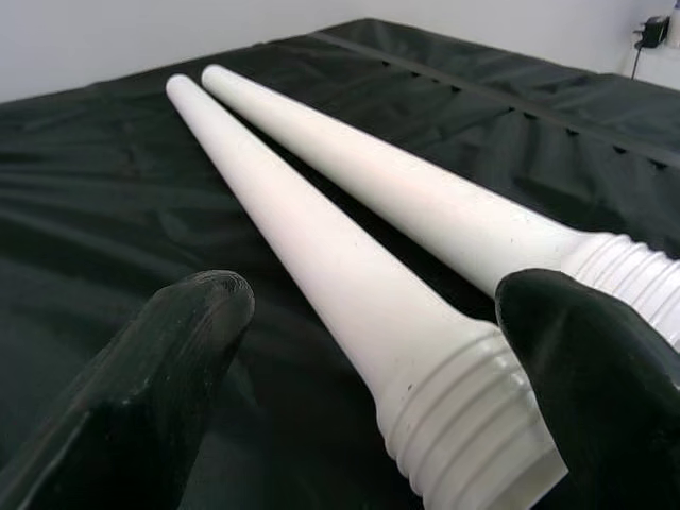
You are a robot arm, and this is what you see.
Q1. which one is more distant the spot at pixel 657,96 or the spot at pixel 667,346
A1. spot at pixel 657,96

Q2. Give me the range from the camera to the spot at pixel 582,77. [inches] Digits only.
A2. 15.1

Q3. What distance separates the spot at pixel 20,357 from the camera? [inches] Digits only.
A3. 6.8

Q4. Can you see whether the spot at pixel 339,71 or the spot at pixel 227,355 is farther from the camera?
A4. spot at pixel 339,71

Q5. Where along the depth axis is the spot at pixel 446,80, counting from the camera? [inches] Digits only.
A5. 16.0

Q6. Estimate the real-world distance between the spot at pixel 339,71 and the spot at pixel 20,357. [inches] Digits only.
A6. 15.1

